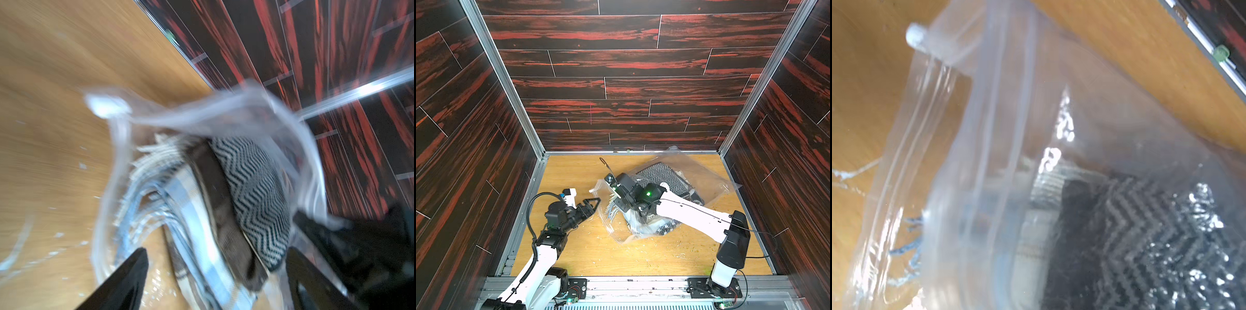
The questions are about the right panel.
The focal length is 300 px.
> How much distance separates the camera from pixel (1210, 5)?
~46.3 centimeters
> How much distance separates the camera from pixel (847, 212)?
~25.8 centimeters
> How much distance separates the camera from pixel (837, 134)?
~27.4 centimeters
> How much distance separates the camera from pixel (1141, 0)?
~45.7 centimeters
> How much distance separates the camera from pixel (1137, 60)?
~42.1 centimeters
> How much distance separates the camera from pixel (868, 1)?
~32.0 centimeters
